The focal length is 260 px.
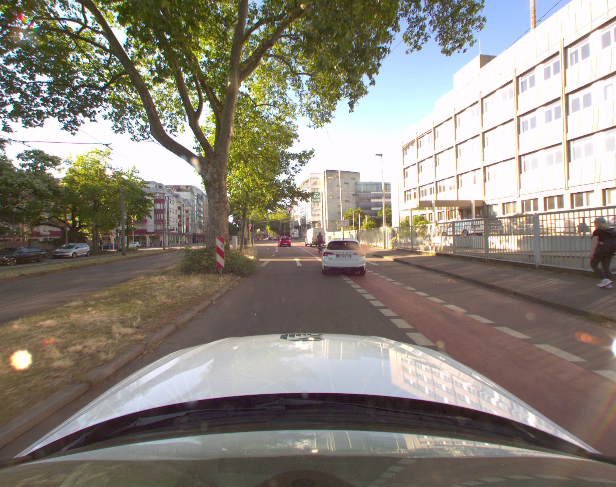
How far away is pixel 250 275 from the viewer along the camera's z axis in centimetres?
998

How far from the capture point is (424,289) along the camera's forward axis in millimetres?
7643

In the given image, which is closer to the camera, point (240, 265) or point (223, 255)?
point (223, 255)

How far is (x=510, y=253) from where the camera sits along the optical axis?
11196 millimetres

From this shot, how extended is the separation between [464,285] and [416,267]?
4386 millimetres

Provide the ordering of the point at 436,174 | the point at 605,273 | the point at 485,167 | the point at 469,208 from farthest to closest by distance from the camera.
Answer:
the point at 436,174, the point at 469,208, the point at 485,167, the point at 605,273

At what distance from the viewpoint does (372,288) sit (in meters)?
7.58

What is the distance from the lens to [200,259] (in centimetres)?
961

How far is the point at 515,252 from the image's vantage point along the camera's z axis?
1044 cm

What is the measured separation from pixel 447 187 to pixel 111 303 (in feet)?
155

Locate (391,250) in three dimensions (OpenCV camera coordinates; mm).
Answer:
(6803, 565, 21685)

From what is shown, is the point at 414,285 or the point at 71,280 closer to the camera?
the point at 414,285

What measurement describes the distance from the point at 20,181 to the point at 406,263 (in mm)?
34441

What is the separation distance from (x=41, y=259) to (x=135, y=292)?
24.7 meters

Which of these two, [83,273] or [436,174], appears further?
[436,174]

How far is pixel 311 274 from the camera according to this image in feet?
33.3

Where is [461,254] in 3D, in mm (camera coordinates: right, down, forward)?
(8015, 577, 14056)

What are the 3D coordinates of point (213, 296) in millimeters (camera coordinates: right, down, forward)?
(-2299, 1261, 6272)

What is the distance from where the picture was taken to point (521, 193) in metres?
31.5

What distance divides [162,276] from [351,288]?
6609mm

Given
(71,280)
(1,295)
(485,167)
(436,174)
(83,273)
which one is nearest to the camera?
(1,295)

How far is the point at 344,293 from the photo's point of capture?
22.7ft

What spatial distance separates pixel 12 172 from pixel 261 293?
38845mm
